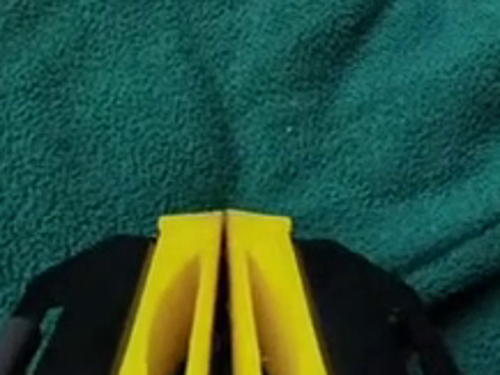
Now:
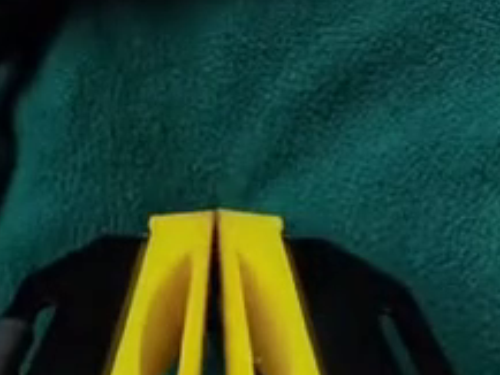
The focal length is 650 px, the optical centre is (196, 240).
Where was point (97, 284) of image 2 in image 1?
on the gripper
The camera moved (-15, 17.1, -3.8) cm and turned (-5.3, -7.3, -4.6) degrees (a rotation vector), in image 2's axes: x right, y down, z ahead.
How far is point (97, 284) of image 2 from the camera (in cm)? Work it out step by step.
Same point in image 1: it moves with the camera, so can't triangulate
Estimated depth ≈ 10.6 cm
